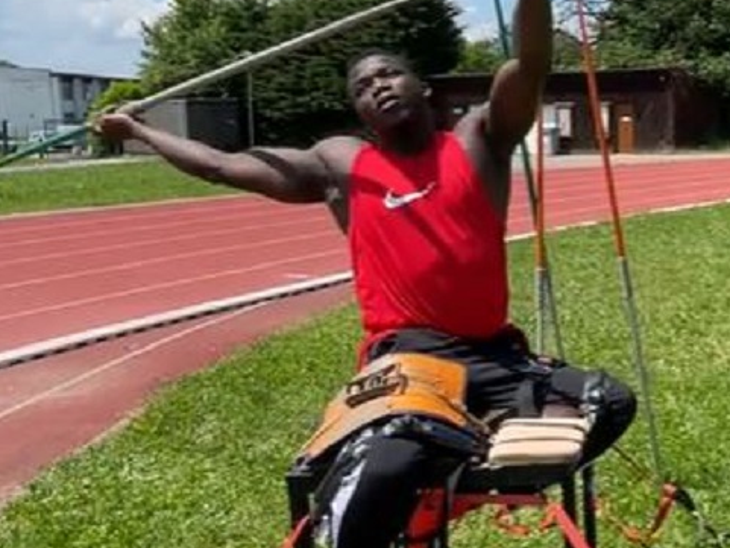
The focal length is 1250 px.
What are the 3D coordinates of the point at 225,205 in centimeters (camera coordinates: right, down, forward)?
(-245, -120, 2178)

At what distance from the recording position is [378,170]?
10.7 feet

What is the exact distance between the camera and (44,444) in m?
6.23

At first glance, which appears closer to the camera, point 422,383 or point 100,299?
point 422,383

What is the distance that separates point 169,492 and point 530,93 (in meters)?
2.67

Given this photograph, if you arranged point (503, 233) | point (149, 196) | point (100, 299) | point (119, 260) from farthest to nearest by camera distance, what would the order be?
point (149, 196) → point (119, 260) → point (100, 299) → point (503, 233)

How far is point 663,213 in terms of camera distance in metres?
16.8

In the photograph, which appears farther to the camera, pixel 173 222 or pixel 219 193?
pixel 219 193

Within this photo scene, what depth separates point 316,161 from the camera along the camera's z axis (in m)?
3.45

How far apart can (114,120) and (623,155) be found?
3584 centimetres

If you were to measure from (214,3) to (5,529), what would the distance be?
50.6 m

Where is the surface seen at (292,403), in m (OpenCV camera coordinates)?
(-0.37, 0.66, 6.41)

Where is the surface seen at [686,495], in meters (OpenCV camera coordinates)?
(1.06, 0.73, 4.23)

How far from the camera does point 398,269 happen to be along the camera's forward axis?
318cm

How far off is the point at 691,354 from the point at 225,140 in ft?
113

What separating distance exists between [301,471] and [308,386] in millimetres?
3868

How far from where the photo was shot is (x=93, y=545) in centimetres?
452

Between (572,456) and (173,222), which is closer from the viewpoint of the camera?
(572,456)

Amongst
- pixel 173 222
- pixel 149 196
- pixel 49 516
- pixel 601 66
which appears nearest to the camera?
pixel 49 516

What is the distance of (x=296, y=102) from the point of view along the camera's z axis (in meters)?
40.0

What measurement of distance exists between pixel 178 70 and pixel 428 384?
1845 inches

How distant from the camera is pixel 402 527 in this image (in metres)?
2.79

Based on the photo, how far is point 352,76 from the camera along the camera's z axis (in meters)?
3.35
